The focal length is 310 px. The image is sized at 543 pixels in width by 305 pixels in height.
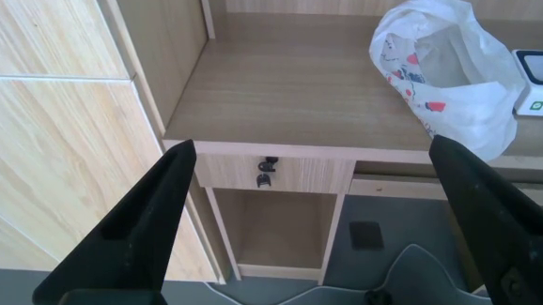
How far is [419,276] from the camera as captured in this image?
988 mm

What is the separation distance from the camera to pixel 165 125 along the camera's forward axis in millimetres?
496

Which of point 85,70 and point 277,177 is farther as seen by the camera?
point 277,177

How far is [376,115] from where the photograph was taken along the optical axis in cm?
51.7

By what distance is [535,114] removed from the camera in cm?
51.1

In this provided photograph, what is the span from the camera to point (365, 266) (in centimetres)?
101.6

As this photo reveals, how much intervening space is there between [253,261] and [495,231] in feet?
2.99

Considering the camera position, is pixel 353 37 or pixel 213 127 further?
pixel 353 37

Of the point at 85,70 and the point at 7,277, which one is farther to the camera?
the point at 7,277

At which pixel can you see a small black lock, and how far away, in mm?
[263,167], 512 mm

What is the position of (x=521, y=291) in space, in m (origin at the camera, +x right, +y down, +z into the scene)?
(0.065, 0.036, 0.075)

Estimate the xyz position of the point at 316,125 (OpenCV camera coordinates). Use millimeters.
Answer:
(73, -44, 502)

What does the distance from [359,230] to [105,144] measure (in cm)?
88.1

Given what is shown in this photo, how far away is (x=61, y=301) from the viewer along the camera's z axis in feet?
0.21

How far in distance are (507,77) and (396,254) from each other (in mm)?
740

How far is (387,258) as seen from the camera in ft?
3.37

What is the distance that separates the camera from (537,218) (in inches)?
3.20

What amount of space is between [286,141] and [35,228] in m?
0.67
